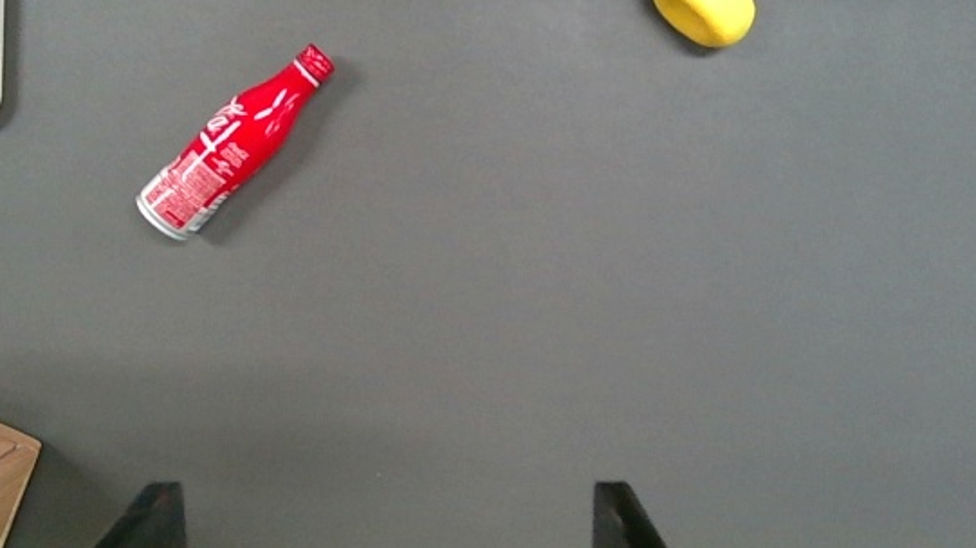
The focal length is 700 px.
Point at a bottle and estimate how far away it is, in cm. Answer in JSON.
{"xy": [242, 137], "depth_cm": 52.3}
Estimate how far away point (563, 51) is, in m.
0.567
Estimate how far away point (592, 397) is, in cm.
60.1
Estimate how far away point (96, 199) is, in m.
0.586
